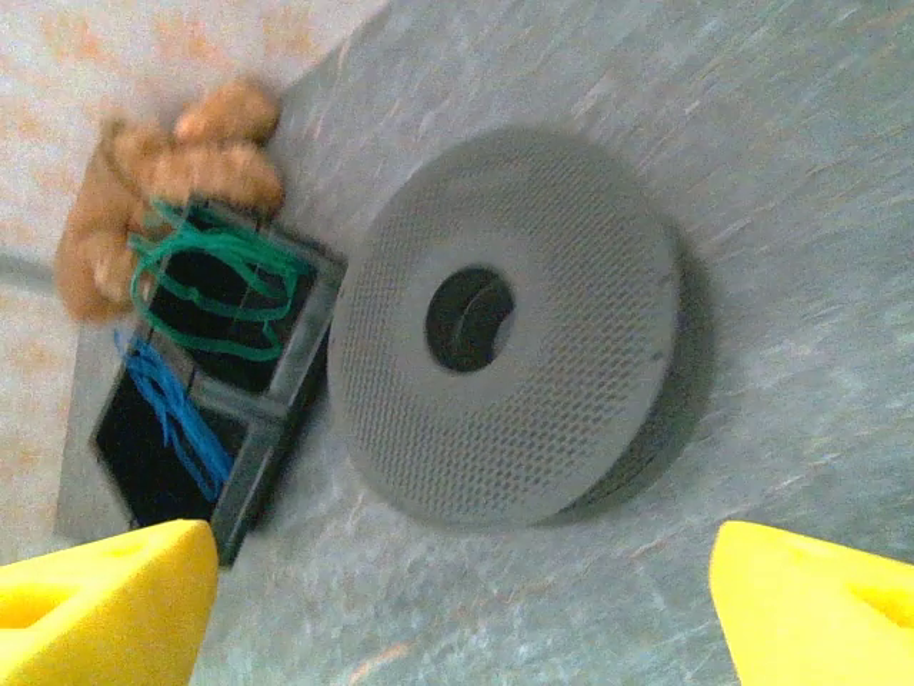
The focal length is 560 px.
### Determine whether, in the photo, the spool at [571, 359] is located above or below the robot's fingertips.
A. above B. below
A

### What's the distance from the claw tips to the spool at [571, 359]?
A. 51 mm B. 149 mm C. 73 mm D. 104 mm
B

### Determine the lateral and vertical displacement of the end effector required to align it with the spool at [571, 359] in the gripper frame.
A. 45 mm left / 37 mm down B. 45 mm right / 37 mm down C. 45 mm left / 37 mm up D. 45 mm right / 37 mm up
B

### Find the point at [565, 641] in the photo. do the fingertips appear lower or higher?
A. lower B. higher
B

